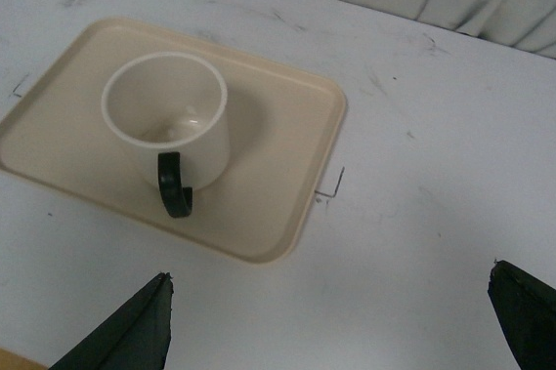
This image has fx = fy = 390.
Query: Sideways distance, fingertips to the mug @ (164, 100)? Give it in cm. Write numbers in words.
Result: Left by twelve centimetres
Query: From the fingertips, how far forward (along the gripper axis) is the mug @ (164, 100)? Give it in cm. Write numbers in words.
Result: Twenty-eight centimetres
